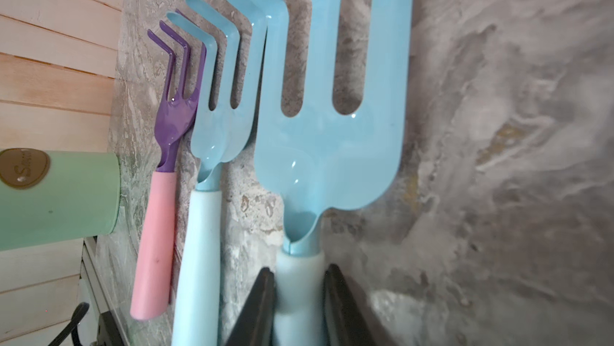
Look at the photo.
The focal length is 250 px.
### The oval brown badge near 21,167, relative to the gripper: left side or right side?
Left, that's it.

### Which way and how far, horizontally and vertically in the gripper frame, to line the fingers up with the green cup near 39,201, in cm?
Go 28.4 cm left and 8.5 cm down.

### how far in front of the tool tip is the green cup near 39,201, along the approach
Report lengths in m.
0.144 m or so.

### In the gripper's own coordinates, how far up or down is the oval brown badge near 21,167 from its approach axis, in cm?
You'd move 5.4 cm down.

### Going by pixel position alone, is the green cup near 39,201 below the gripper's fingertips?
No.

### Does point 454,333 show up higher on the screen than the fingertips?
No.

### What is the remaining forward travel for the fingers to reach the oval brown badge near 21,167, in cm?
Estimated 15.9 cm.

